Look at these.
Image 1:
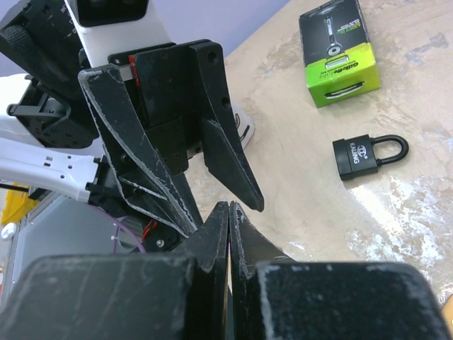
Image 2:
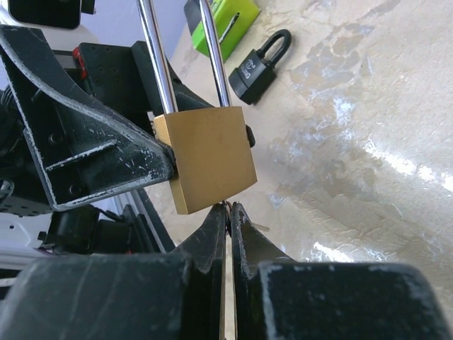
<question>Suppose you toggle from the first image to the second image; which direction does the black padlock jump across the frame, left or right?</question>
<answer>Left.</answer>
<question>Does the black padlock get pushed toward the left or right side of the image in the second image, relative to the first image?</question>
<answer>Left.</answer>
